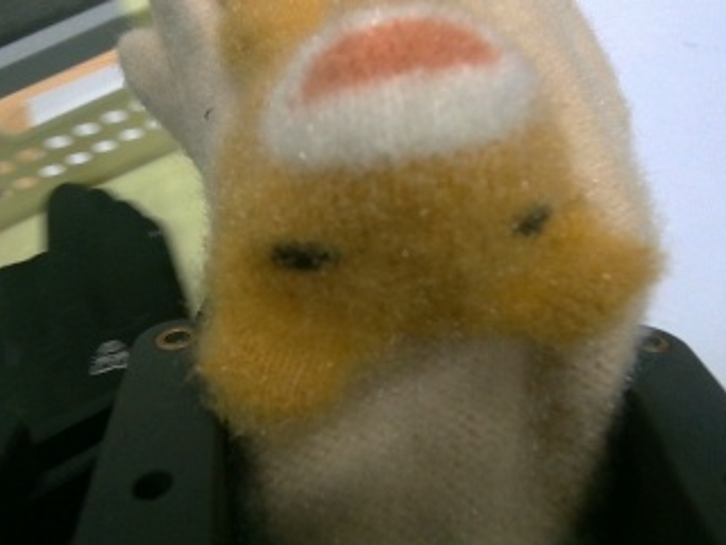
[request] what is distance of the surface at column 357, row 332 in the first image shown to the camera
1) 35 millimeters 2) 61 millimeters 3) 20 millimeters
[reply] 2
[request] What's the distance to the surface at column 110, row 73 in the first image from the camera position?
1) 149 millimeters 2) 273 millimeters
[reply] 2
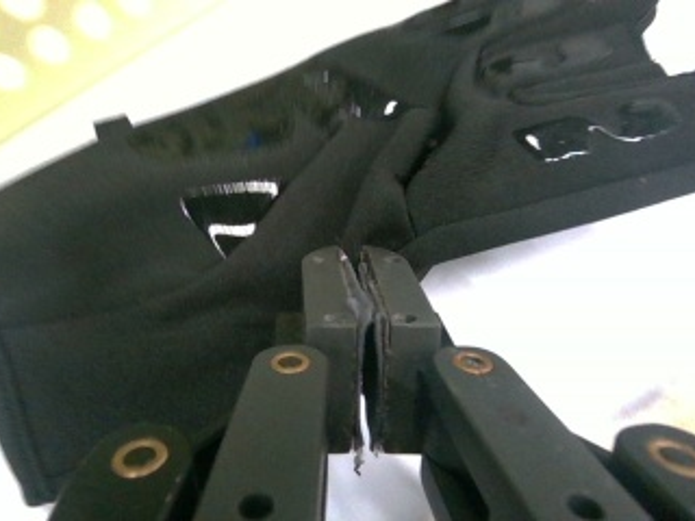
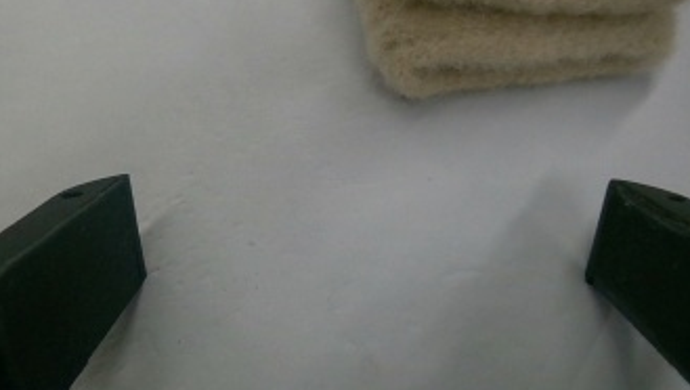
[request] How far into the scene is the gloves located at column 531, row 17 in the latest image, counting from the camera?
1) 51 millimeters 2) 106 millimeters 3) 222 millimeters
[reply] 2
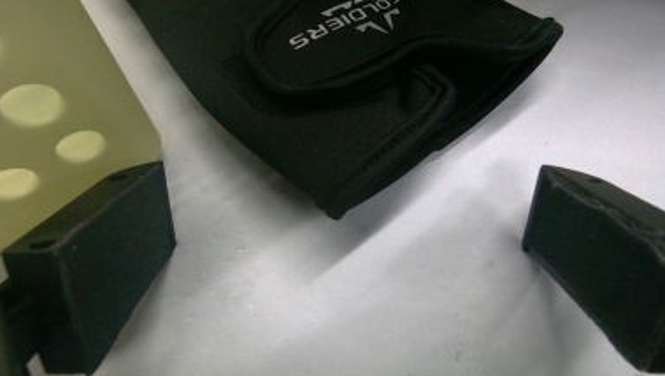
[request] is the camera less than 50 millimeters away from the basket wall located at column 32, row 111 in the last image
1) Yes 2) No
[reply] 2
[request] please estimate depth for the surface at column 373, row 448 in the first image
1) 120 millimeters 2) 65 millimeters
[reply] 2
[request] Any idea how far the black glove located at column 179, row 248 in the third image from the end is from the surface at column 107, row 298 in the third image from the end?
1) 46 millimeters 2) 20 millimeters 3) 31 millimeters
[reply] 2
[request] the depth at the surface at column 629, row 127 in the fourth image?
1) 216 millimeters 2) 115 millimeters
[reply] 2
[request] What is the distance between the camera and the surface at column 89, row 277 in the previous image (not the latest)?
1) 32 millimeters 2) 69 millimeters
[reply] 2
